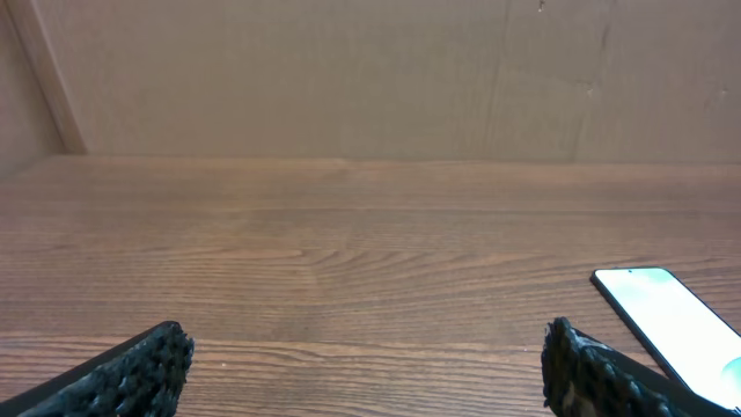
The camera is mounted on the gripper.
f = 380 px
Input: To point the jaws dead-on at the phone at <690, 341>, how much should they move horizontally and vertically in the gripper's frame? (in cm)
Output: right 25.0 and down 14.9
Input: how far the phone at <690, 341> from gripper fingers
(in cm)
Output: 32.6
